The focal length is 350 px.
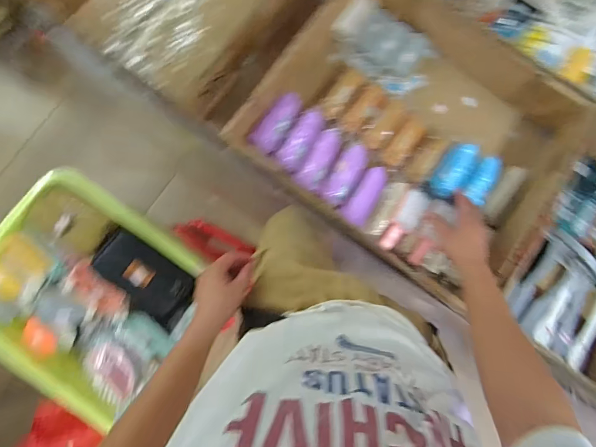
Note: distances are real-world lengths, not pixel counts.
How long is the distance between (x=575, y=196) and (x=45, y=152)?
2001mm

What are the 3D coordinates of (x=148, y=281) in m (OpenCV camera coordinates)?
(-0.306, 0.117, 0.758)

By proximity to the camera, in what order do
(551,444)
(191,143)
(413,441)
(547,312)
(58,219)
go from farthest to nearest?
(191,143) > (58,219) > (547,312) > (551,444) > (413,441)

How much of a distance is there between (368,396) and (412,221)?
0.42m

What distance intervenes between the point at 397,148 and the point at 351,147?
106 mm

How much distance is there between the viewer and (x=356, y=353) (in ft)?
1.34

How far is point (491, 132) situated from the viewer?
0.79 m

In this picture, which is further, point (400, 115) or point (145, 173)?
point (145, 173)

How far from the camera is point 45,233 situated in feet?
2.62

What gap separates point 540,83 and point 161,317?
0.96m

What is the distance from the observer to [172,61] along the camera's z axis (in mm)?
834

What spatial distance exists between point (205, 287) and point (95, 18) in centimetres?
69.0

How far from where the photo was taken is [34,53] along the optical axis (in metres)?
1.57

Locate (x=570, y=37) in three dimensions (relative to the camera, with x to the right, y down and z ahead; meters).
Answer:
(0.624, -0.425, 0.714)

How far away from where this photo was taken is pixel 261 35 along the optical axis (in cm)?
74.0

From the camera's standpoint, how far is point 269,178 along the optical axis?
0.73 meters

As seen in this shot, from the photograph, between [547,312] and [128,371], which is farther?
[128,371]

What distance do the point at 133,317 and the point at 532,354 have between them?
76.8 centimetres

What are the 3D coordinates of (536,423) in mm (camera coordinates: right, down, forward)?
(292, 243, 411)

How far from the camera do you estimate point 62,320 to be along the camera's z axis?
2.708 feet

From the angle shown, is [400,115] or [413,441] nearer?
[413,441]

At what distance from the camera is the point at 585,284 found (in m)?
0.68

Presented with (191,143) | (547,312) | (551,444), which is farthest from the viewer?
(191,143)
